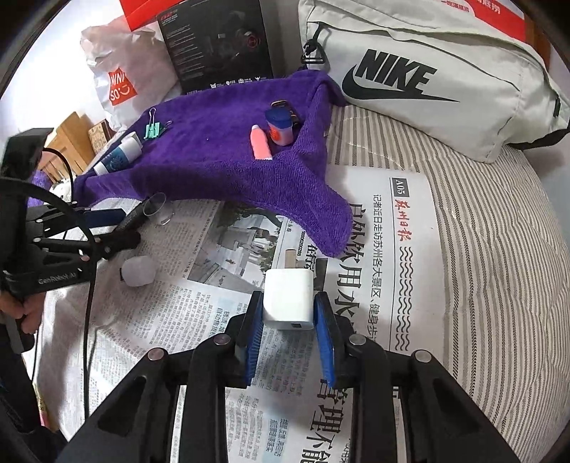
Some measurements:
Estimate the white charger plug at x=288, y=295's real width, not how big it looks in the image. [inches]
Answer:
Best guess: 1.0 in.
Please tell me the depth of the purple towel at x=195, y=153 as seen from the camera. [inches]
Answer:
The camera is 8.8 in from the purple towel at x=195, y=153.
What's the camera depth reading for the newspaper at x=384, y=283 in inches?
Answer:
It's about 4.8 in away.
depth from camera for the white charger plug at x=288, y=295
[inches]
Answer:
Roughly 4.1 in.
